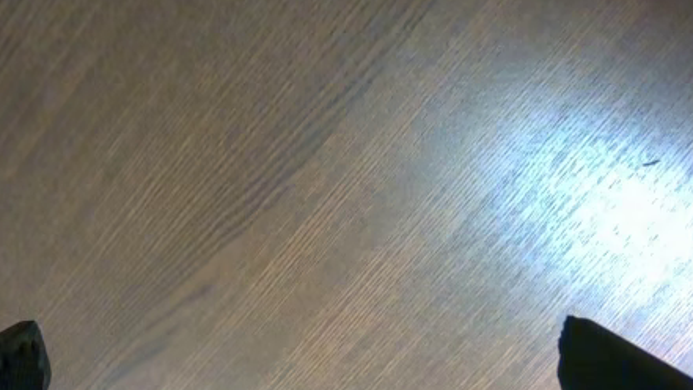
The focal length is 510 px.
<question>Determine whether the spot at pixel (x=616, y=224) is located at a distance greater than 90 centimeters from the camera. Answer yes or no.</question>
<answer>no</answer>
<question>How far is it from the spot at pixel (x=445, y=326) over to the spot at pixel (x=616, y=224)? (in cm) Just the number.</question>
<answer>12.6</answer>
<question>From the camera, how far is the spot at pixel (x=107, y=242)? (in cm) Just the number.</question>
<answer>29.5</answer>
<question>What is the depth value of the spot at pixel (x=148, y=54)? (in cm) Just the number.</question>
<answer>27.1</answer>
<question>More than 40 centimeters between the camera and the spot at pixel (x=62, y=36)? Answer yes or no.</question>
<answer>no</answer>
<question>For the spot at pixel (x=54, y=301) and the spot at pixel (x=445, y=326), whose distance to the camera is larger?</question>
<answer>spot at pixel (x=445, y=326)</answer>
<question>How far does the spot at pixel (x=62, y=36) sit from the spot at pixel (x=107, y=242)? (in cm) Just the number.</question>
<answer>12.2</answer>
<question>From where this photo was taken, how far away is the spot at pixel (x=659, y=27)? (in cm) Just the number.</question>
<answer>31.5</answer>
